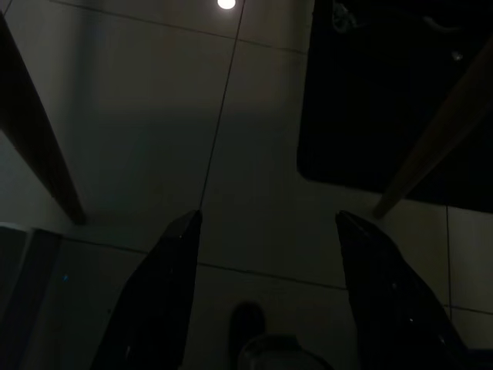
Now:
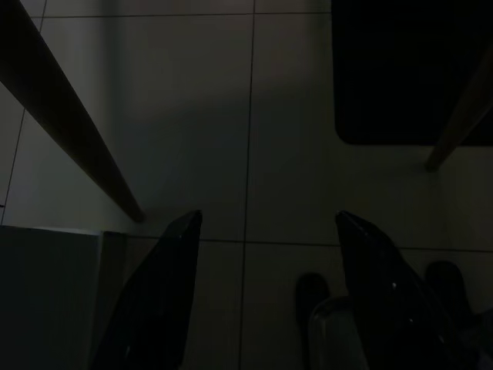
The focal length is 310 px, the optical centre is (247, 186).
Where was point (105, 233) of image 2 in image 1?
[36, 230]
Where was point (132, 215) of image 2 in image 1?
[72, 216]
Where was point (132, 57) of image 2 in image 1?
[106, 54]
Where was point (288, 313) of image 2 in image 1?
[221, 342]
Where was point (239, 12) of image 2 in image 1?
[222, 36]
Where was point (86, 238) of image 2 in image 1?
[13, 233]
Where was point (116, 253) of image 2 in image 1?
[45, 254]
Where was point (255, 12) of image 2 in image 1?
[237, 39]
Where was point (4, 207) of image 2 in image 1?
out of view
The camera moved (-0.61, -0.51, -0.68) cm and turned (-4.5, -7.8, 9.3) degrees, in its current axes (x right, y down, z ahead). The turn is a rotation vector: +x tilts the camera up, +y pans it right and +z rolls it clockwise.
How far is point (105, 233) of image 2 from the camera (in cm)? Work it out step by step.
Match in image 1: (36, 230)
Lens distortion: small
Without the rotation = (36, 230) rotated by (4.5, 7.8, -9.3) degrees = (101, 230)
Parallax in x = 101 - 105 = -4 px, too small to triangulate
Estimated depth ≈ 65.7 cm
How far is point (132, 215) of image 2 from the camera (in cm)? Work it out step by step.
Match in image 1: (72, 216)
Lens distortion: small
Without the rotation = (72, 216) rotated by (4.5, 7.8, -9.3) degrees = (129, 213)
Parallax in x = 129 - 132 = -3 px, too small to triangulate
Estimated depth ≈ 69.0 cm
